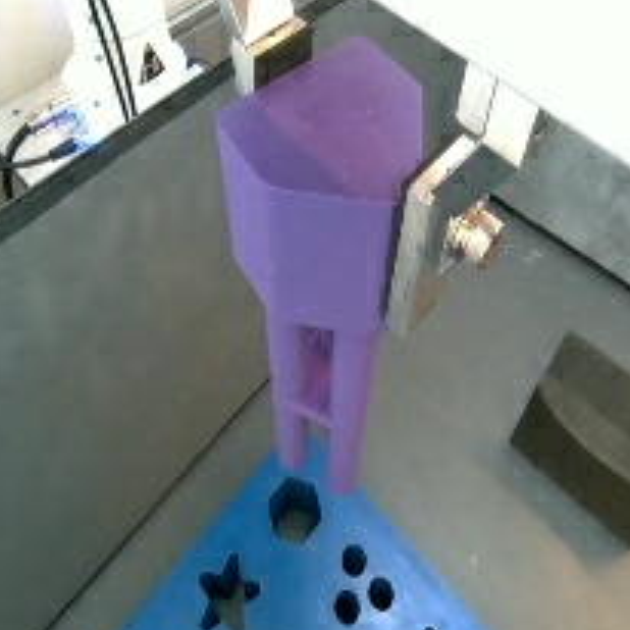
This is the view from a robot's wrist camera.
estimated depth of point [301, 249]: 5.4in
estimated depth of point [129, 340]: 16.3in
point [402, 383] depth value: 19.5in
